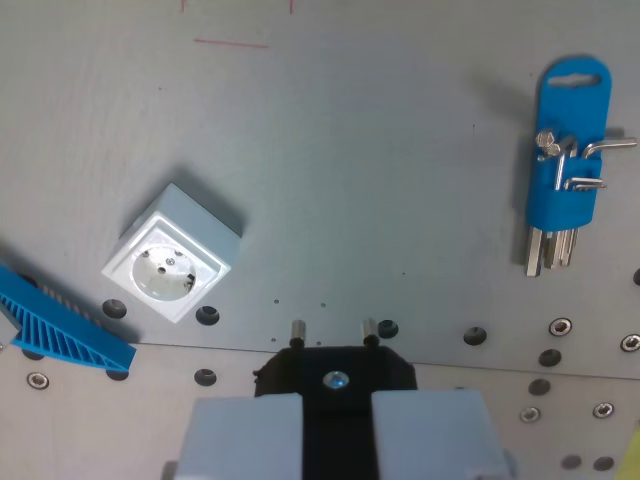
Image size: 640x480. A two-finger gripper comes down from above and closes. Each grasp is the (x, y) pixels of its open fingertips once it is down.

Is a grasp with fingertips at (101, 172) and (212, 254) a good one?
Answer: No

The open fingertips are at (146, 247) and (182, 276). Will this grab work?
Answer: No

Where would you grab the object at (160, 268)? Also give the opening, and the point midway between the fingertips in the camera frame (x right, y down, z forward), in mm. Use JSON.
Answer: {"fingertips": [[123, 213], [221, 286]], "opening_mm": 81, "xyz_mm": [-100, 1, 420]}

